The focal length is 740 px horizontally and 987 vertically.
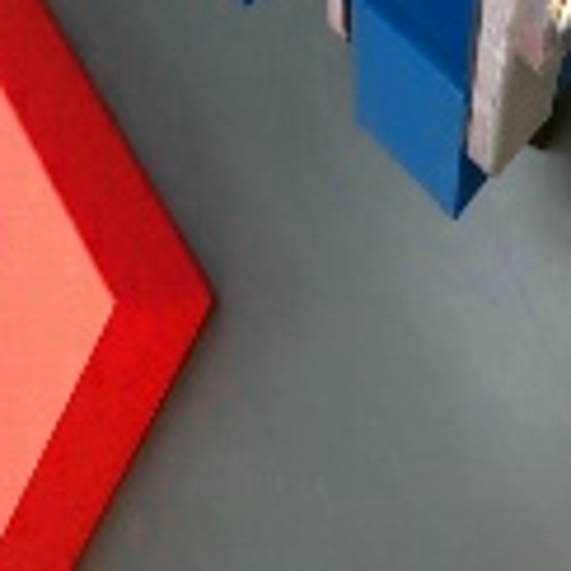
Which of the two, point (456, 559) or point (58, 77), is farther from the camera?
point (58, 77)

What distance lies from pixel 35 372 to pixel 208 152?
9.1 cm

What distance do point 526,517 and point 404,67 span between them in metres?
0.127

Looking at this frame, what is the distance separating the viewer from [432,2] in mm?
151

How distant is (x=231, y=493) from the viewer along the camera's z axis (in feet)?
0.985

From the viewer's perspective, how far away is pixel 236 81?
298 mm

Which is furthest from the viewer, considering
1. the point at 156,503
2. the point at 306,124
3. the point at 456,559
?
the point at 156,503

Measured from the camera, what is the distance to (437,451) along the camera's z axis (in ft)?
0.806

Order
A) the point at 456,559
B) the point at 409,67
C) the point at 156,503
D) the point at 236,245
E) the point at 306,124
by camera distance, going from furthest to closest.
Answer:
the point at 156,503 > the point at 236,245 > the point at 306,124 > the point at 456,559 > the point at 409,67

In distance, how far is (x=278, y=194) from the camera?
286 mm

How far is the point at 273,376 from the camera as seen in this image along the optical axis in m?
0.287

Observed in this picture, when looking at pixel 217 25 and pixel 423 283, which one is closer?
pixel 423 283

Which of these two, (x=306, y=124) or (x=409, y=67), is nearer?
(x=409, y=67)

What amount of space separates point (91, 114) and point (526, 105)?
23.8 cm

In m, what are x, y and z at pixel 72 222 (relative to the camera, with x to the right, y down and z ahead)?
(-0.075, -0.018, 0.275)

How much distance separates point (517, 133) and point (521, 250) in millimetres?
97

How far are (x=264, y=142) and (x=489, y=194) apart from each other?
0.314ft

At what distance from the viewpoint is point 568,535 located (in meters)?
0.219

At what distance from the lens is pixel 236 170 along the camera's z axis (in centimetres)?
29.8

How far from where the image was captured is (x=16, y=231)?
29.4 cm

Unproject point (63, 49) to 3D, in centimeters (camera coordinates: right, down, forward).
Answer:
(-10.2, -8.3, 35.1)

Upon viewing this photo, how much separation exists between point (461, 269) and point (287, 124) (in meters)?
0.083

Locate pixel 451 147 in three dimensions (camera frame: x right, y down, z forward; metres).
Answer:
(0.035, -0.022, 0.150)
